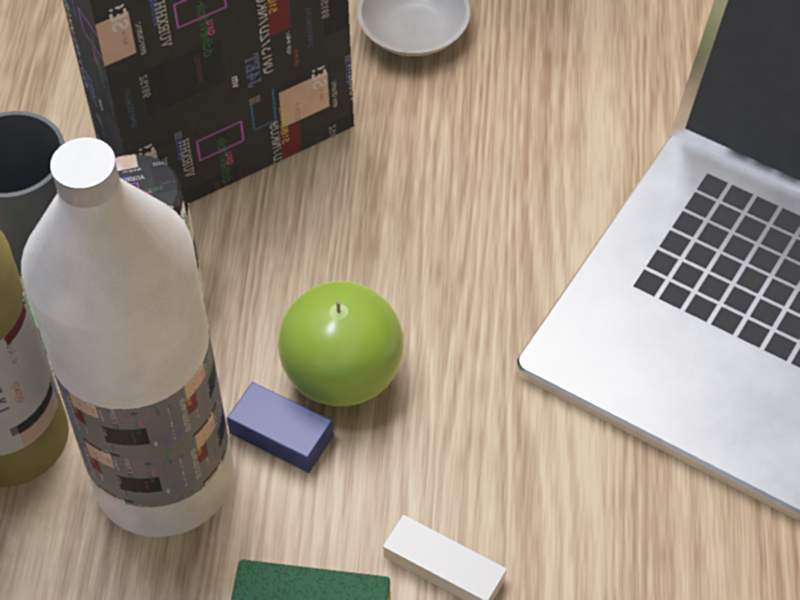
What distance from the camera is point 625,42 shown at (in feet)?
4.120

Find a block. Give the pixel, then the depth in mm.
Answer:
[443, 561], 1006 mm

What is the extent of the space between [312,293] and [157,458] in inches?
6.26

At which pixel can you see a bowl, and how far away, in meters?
(413,24), 1.262 meters

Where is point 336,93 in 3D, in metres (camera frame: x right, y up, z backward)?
(-0.044, 0.143, -1.171)

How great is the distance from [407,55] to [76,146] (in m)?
0.467

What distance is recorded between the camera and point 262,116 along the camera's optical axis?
1146 millimetres

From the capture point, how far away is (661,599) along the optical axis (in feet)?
3.305

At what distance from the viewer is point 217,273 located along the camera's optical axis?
1141mm

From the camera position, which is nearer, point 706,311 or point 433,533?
point 433,533

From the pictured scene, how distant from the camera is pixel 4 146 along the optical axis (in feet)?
3.703

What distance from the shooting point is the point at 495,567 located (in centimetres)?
100.3

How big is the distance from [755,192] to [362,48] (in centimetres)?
30.9

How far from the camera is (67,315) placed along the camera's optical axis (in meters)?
0.839

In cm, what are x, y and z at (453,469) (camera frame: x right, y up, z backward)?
(3.3, -10.6, -105.7)

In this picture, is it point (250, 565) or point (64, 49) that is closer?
point (250, 565)

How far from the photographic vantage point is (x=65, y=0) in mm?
1043

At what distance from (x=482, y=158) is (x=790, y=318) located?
24.4cm

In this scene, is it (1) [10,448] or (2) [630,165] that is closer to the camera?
(1) [10,448]
